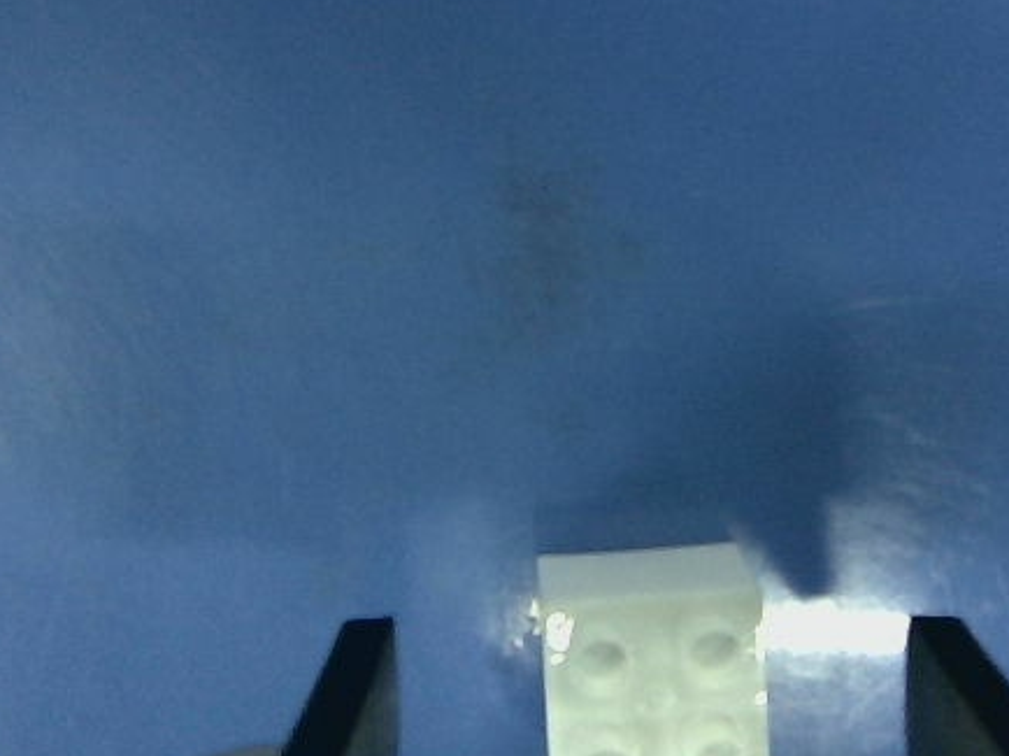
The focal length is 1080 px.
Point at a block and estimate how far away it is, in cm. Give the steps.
Location: (654, 666)
Opposite edges: (546, 685), (764, 671)
Apparent span = √((764 - 546)² + (685 - 671)²) = 218 px
Actual span ≈ 3.2 cm
Depth = focal length × actual span / apparent span = 1080 × 3.2 / 218 = 15.9 cm
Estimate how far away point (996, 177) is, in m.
0.170
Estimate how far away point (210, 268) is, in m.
0.166
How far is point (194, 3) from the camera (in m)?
0.162
